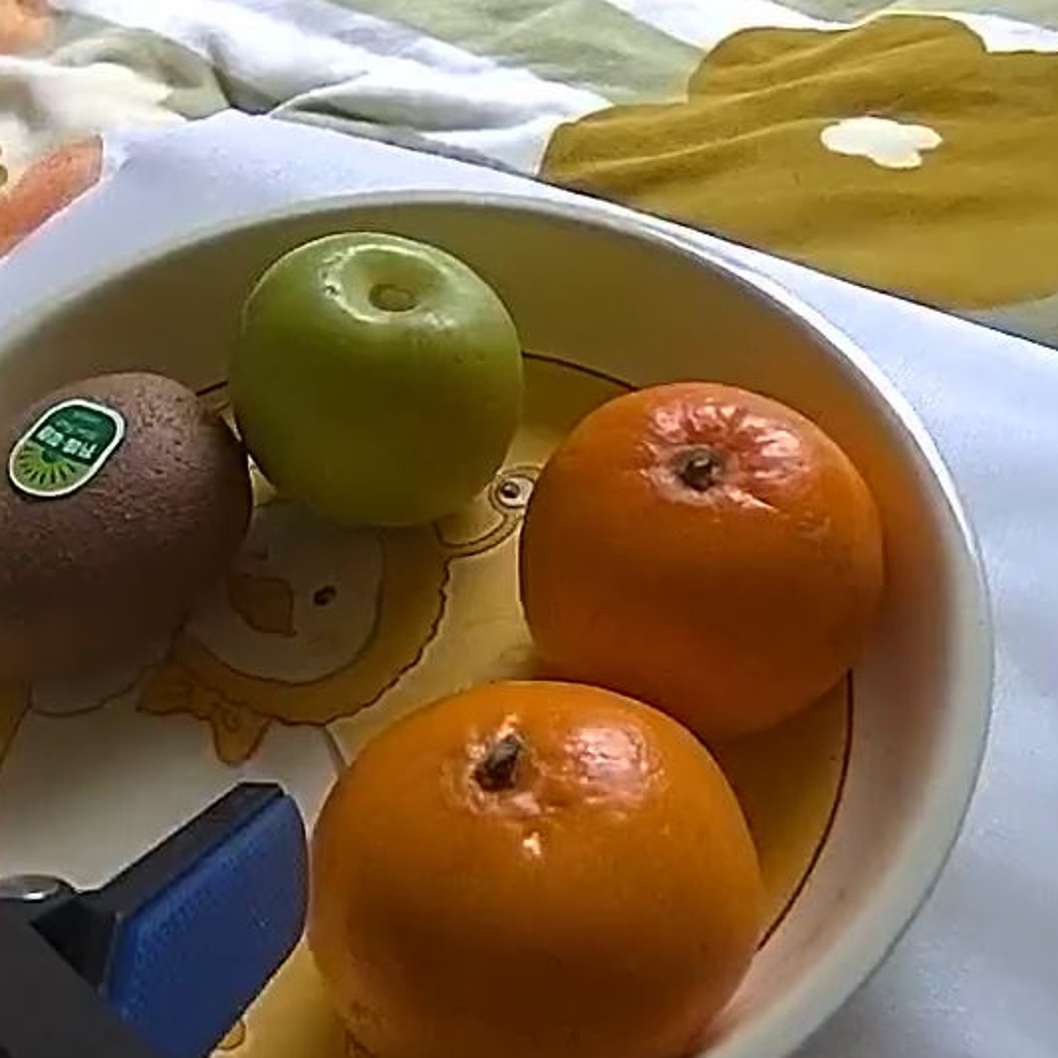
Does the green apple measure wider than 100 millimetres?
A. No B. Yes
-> A
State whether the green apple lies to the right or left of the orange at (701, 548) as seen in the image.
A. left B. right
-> A
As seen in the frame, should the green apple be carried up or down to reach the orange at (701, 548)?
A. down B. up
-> A
